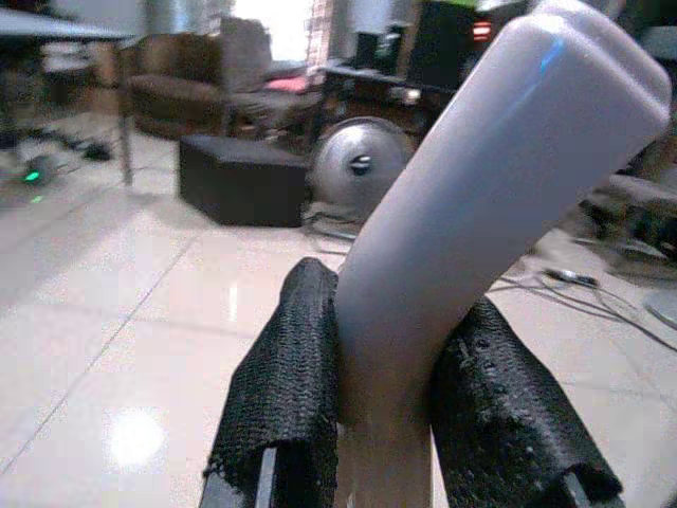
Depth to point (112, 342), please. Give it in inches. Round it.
Estimated at 42 inches.
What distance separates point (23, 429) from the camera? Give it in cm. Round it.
I'd estimate 84 centimetres.
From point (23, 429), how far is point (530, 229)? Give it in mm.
I get 1066 millimetres.
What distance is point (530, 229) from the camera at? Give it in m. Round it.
It's 0.06 metres away.
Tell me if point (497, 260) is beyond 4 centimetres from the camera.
yes
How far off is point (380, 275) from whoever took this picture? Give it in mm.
Somewhere near 69 millimetres.
